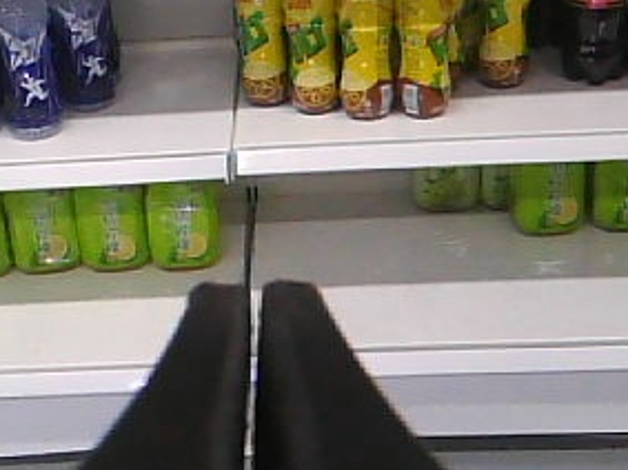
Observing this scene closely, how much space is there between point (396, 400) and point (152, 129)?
44.7 centimetres

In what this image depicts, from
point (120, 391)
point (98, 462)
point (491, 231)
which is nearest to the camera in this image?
point (98, 462)

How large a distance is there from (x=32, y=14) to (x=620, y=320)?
799 mm

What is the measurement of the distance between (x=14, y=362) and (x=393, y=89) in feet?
1.892

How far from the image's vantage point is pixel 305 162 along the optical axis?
1.270 meters

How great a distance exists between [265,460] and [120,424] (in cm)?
2.1

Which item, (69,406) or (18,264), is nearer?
(69,406)

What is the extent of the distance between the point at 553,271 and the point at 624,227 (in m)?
0.142

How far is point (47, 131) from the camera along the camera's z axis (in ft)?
4.375

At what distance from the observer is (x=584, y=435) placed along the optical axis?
1.442 meters

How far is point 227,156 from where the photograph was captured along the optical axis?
1.282 meters

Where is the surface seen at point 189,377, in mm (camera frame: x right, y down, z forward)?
(-11, 12, 96)

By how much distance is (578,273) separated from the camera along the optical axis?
1.471m

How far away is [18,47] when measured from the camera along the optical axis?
1.272 meters

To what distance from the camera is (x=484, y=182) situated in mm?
1593

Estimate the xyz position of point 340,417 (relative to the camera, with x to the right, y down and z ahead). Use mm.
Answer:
(2, 14, 91)

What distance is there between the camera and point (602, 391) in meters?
1.389

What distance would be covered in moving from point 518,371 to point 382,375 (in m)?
0.160

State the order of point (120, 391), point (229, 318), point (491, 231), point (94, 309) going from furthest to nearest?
point (491, 231)
point (94, 309)
point (120, 391)
point (229, 318)

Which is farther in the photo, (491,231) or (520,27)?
(491,231)

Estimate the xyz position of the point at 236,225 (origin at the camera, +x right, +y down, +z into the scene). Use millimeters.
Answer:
(-115, -14, 1615)

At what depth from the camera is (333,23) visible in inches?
51.01

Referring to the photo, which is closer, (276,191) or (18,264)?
(18,264)
